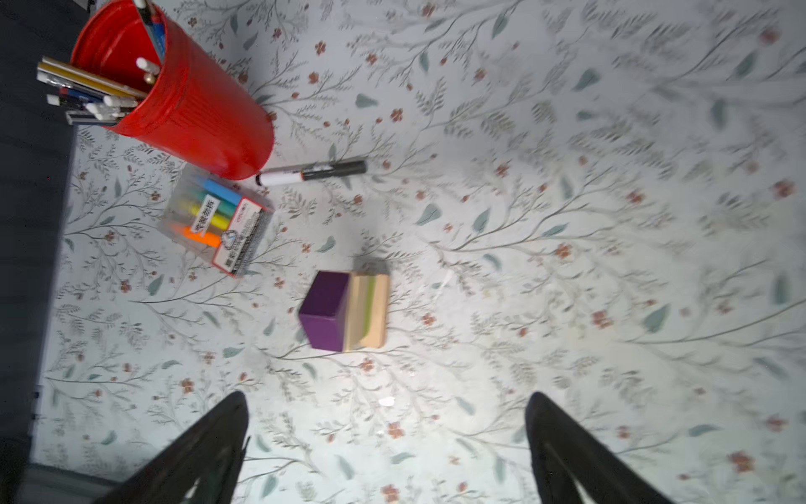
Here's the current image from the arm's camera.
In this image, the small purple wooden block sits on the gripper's left.
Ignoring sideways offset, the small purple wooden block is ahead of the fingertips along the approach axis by ten centimetres.
